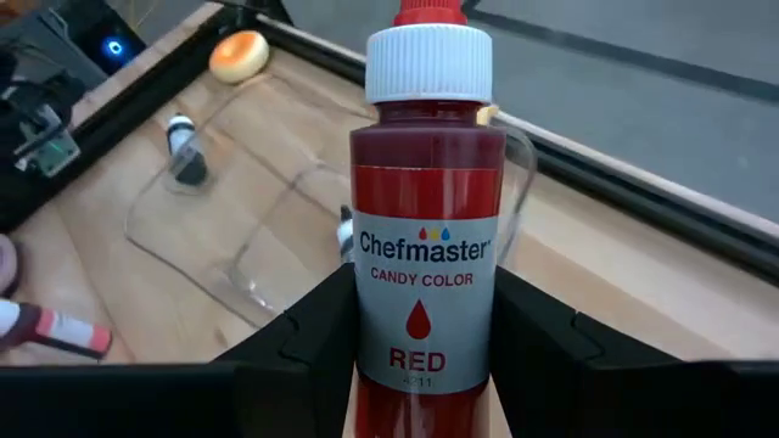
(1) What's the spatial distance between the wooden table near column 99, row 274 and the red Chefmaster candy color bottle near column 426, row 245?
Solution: Around 47 centimetres.
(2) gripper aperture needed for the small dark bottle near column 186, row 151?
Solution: Roughly 3 centimetres.
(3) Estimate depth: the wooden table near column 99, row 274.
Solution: 42 centimetres from the camera.
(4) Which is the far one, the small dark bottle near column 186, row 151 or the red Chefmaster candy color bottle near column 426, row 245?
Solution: It would be the small dark bottle.
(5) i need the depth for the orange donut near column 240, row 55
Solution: Roughly 52 centimetres from the viewpoint.
